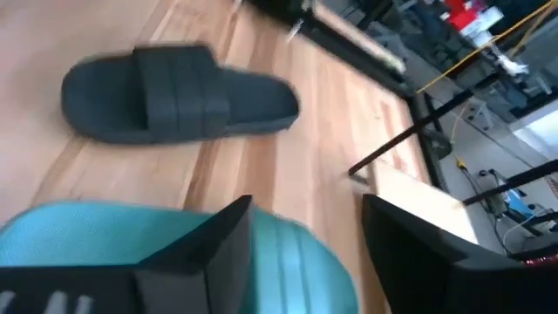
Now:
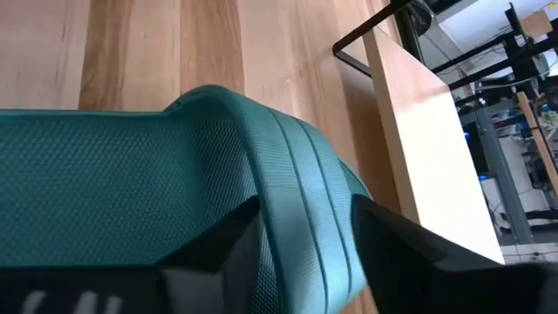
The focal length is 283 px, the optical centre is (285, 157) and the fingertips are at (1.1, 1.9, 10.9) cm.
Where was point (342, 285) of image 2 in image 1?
out of view
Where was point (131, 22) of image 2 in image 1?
[214, 166]
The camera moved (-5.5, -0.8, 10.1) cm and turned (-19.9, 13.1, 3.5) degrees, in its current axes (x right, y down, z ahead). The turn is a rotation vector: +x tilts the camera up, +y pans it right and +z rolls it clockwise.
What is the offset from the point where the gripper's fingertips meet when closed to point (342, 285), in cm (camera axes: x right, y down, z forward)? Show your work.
In image 1: out of view, so can't triangulate
Depth ≈ 11.0 cm
Right of the camera = (x − centre x) × depth / focal length = (342 − 285) × 11.0 / 283 = 2.2 cm
Down from the camera = (y − centre y) × depth / focal length = (285 − 157) × 11.0 / 283 = 5.0 cm
From the fingertips = (right, down, depth) − fingertips = (2.2, 5.0, 11.0) − (1.1, 1.9, 10.9) = (1.1, 3.1, 0.1) cm
Is that point where the fingertips would close? no
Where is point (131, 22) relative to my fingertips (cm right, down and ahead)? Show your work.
In image 1: (214, 166)
Lens distortion: small
Corrected for the turn = (214, 166) rotated by (19.9, -13.1, -3.5) degrees = (131, 68)
Shift in y = 68 − 22 = 46 px
Pixels from centre = 68 − 157 = -89 px
Depth = (focal length × move down − pixels from centre × move ahead) / shift = (283 × (-0.8) − (-89) × 10.1) / 46 = (-226.4 − (-898.9)) / 46 = 672.5 / 46 = 14.6 cm
Right of the camera ≈ -8.1 cm
Down from the camera ≈ -7.1 cm
From the fingertips = (right, down, depth) − fingertips = (-8.1, -7.1, 14.6) − (1.1, 1.9, 10.9) = (-9.2, -9.0, 3.7) cm
Is that point where the fingertips would close? no
